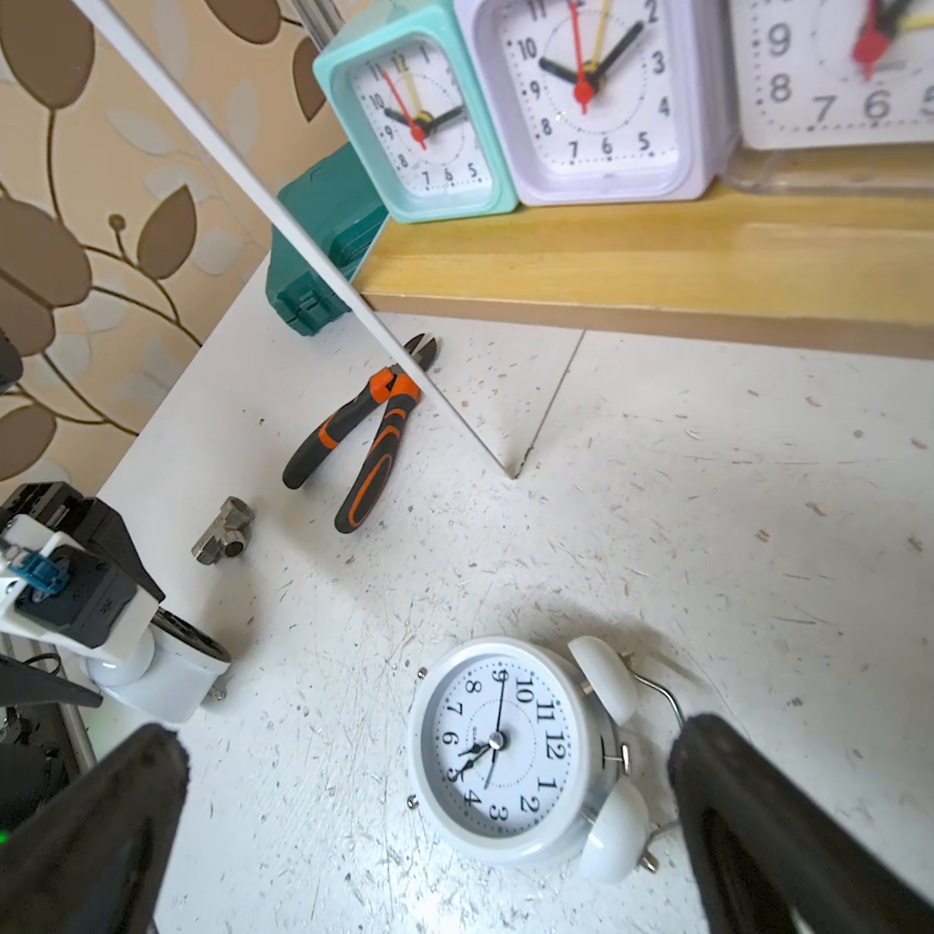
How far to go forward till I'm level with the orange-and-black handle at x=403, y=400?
Approx. 30.5 centimeters

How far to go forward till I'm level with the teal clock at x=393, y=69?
Approx. 12.9 centimeters

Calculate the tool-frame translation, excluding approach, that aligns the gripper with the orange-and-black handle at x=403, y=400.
Left by 1.4 centimeters, down by 5.1 centimeters

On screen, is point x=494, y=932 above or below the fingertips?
Below

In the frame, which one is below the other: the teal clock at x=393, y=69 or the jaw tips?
The jaw tips

